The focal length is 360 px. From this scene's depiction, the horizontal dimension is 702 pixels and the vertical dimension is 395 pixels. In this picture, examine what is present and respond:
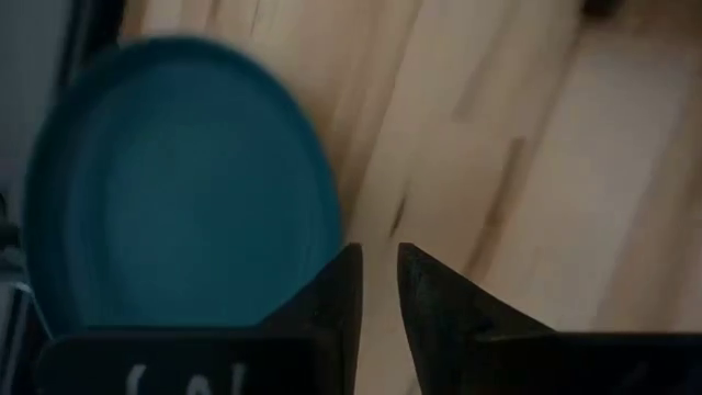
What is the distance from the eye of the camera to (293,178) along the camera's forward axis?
0.172m

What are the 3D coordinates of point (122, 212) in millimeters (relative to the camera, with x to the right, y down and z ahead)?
(-132, 6, 200)

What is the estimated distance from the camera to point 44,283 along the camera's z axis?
0.636ft

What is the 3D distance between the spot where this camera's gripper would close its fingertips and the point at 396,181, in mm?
67

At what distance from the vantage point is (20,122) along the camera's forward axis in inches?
9.95

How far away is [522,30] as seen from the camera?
152 millimetres

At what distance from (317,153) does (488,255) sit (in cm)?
8.9

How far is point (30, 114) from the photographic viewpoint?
249 mm

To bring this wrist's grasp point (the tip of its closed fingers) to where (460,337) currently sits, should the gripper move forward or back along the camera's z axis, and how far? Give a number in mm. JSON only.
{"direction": "back", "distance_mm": 48}

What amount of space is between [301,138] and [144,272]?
0.391 feet

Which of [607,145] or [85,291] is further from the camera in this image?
[85,291]

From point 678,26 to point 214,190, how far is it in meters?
0.212

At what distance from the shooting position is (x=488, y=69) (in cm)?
15.6

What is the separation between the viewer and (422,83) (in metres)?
0.165

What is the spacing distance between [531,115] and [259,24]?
0.146 meters

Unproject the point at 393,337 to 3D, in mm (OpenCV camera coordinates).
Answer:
(19, 66, 172)

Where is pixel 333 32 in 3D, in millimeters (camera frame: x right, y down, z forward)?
(-10, -85, 179)

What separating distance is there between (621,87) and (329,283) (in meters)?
0.143

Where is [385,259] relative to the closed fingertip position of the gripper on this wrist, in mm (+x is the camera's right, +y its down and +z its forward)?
(5, 9, 63)

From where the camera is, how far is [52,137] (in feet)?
0.635

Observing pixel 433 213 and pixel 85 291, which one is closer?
pixel 433 213

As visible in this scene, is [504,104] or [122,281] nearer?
[504,104]

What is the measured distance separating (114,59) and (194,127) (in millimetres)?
56

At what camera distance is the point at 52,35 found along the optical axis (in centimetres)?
24.1

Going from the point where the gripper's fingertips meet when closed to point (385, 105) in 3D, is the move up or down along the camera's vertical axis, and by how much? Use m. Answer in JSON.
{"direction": "up", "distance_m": 0.065}
